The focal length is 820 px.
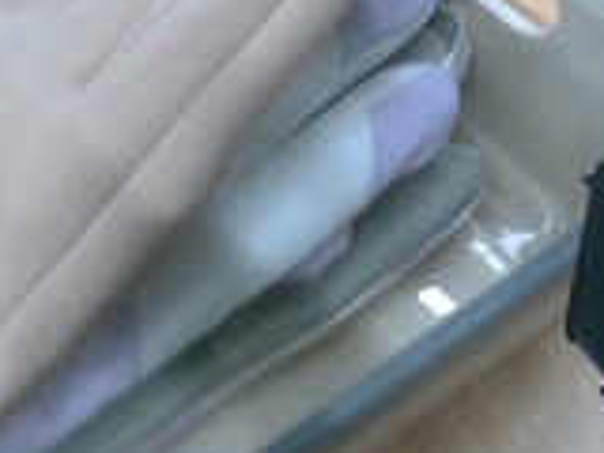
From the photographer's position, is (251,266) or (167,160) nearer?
(167,160)

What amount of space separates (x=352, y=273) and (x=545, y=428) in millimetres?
65

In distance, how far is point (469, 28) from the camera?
0.235m

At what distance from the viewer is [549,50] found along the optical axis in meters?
0.218

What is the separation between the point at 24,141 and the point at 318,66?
78mm

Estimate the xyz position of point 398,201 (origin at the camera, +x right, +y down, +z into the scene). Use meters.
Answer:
(0.024, -0.007, 0.220)

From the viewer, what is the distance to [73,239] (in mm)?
148

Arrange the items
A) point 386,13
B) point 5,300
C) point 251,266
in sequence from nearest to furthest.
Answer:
point 5,300, point 251,266, point 386,13

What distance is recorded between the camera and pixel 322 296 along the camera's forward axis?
8.63 inches

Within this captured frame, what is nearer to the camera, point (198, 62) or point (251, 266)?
point (198, 62)

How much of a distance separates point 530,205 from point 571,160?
0.87 inches

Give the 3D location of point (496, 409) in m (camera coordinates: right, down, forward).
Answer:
(0.051, 0.048, 0.231)

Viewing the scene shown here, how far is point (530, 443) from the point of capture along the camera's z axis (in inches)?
8.91

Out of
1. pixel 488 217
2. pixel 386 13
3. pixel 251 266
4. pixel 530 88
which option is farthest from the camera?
pixel 488 217

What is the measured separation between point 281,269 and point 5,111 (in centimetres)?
7.1

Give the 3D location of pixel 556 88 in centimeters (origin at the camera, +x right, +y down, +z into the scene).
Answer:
(6.5, -3.6, 22.2)

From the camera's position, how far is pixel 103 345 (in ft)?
0.590

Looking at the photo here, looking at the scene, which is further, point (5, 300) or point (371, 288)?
point (371, 288)

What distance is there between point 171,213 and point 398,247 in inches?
3.41

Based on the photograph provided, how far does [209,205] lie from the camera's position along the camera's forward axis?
0.185 m

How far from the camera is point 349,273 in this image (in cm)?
21.9

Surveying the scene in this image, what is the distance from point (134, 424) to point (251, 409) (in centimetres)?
3.4

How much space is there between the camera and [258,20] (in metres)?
0.155
